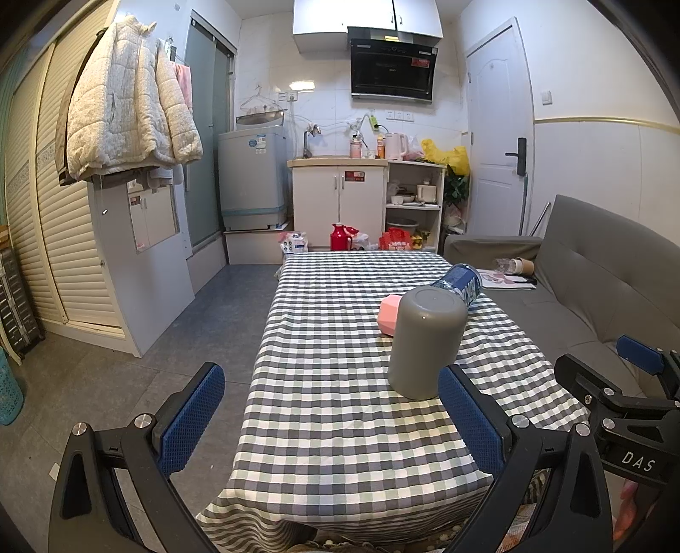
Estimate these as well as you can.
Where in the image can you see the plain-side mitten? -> plain-side mitten not visible
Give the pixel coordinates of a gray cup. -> (426, 340)
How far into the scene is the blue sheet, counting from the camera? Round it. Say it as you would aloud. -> no blue sheet in view
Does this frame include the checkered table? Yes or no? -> yes
